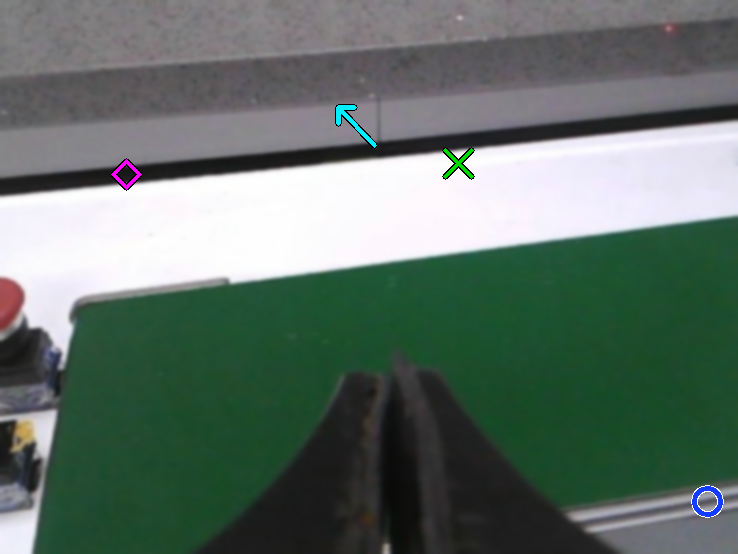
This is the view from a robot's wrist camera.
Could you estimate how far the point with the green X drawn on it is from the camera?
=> roughly 0.564 m
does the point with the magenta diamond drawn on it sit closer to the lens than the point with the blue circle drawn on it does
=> nope
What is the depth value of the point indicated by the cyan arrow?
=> roughly 0.541 m
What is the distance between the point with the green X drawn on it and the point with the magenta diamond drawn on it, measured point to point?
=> roughly 0.251 m
